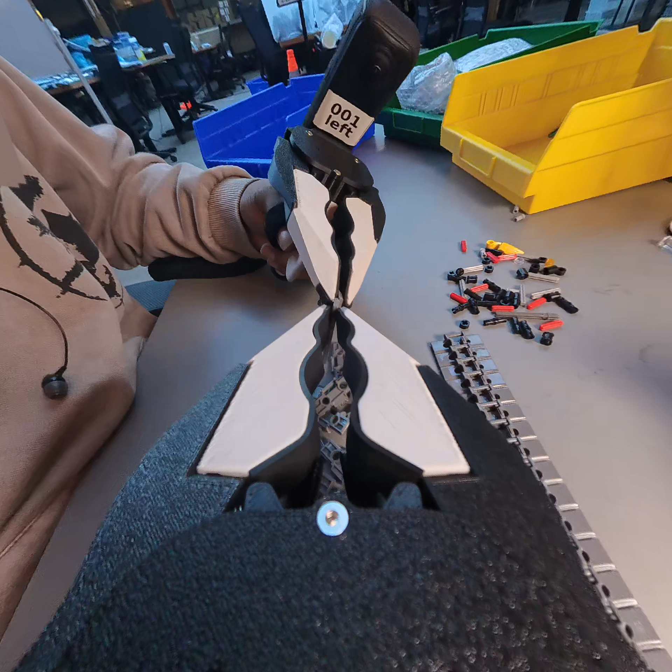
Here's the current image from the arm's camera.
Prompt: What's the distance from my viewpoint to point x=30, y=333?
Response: The depth is 198 mm.

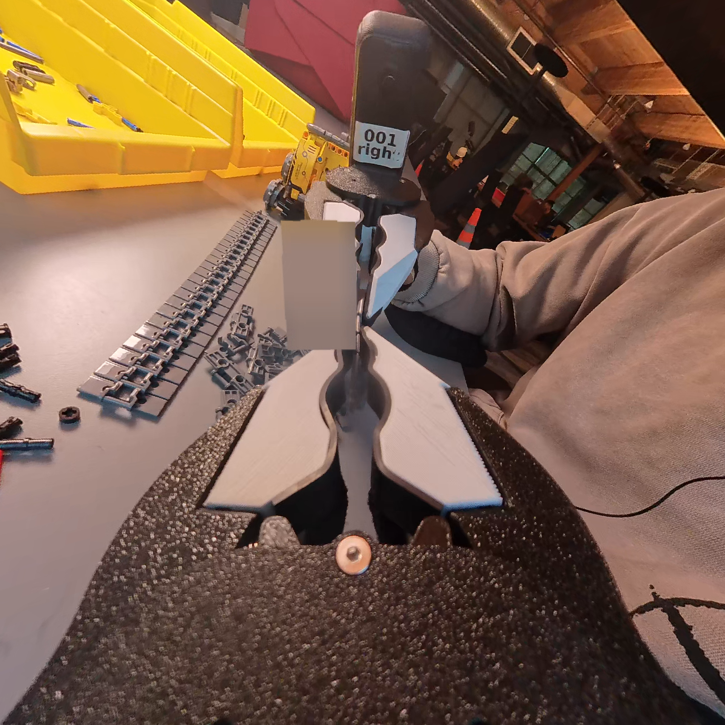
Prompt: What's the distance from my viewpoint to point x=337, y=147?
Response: The depth is 359 mm.

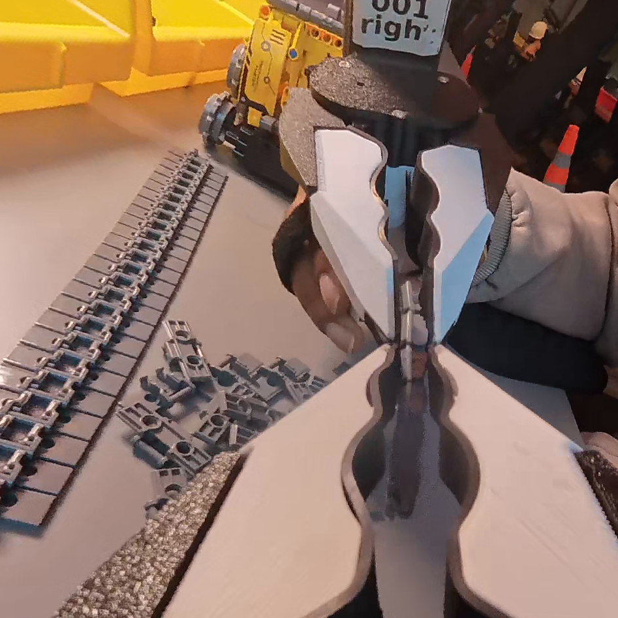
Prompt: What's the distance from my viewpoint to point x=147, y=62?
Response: The depth is 422 mm.

